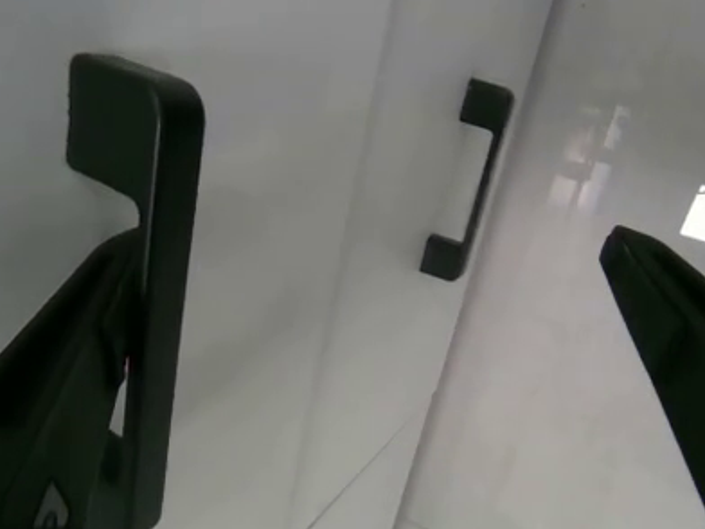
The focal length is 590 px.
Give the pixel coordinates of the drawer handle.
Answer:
[169,297]

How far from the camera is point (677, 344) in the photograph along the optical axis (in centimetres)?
10.2

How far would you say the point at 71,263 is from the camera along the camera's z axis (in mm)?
119

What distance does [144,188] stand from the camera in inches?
3.91

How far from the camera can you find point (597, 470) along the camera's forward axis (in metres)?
0.496

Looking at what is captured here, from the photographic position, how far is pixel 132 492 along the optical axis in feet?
0.384

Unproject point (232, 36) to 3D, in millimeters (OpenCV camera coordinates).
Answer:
(-29, -54, 142)

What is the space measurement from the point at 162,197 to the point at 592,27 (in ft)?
1.363

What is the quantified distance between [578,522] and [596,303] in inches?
8.04

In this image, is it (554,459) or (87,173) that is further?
(554,459)

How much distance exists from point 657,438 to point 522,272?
0.170 metres

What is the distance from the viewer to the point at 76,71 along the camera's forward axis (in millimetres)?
104

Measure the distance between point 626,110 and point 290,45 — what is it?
0.345m

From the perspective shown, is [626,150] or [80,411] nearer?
[80,411]

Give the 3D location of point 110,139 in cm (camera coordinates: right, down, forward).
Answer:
(-4.3, -2.2, 10.3)

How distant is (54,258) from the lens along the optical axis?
4.55 inches

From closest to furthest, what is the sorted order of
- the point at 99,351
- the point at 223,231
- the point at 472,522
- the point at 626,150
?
the point at 99,351 → the point at 223,231 → the point at 626,150 → the point at 472,522

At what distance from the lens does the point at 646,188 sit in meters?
0.433
